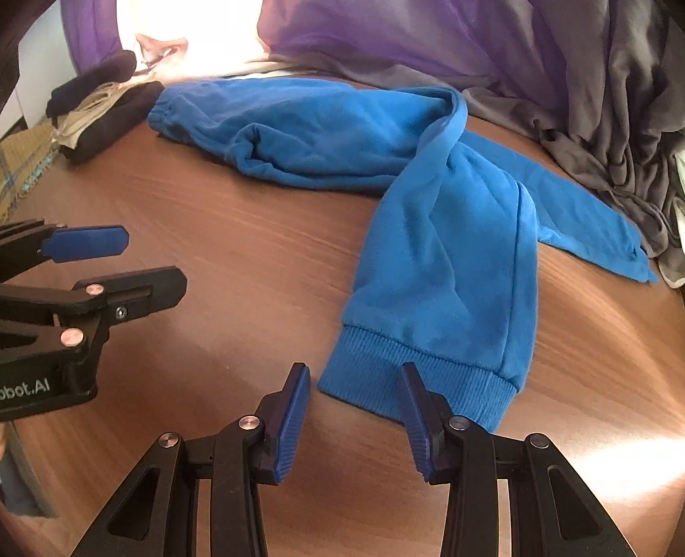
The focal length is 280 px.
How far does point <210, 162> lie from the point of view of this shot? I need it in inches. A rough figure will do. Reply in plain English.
The estimated depth of point <210, 162> from the camera is 9 inches.

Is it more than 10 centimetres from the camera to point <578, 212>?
yes

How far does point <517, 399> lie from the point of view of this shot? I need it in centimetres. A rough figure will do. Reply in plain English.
The camera sees point <517, 399> at a depth of 12 centimetres.

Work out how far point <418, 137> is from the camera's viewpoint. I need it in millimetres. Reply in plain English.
In this image, the depth of point <418, 137> is roughly 228 millimetres.

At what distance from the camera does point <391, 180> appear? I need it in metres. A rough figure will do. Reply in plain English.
The distance from the camera to point <391, 180> is 0.19 metres.

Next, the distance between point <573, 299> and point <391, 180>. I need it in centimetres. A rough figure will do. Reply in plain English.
Point <573, 299> and point <391, 180> sit about 17 centimetres from each other.

